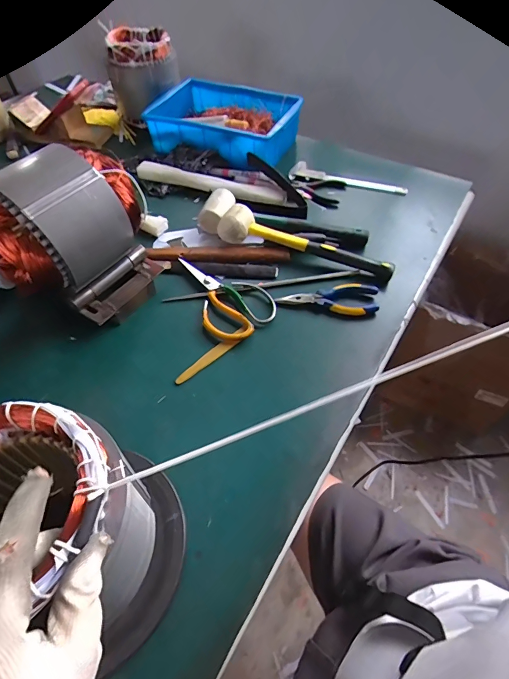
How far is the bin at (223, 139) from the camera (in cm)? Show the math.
Opposite edges: (144, 110), (296, 139)
Physical size ≈ 33.4 cm
Size in pixels = sqrt((296 - 144)^2 + (139 - 110)^2) = 155 px
Focal length ≈ 380 px
Depth = focal length * physical size / size in pixels = 380 * 33.4 / 155 = 81.9 cm
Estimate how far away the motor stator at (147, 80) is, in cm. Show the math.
Opposite edges: (138, 27), (138, 122)
Physical size ≈ 22.1 cm
Size in pixels = 122 - 27 = 95 px
Depth = focal length * physical size / size in pixels = 380 * 22.1 / 95 = 88.4 cm
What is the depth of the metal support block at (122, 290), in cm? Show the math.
Opposite edges: (86, 318), (158, 261)
Physical size ≈ 13.4 cm
Size in pixels = sqrt((158 - 86)^2 + (318 - 261)^2) = 92 px
Depth = focal length * physical size / size in pixels = 380 * 13.4 / 92 = 55.3 cm
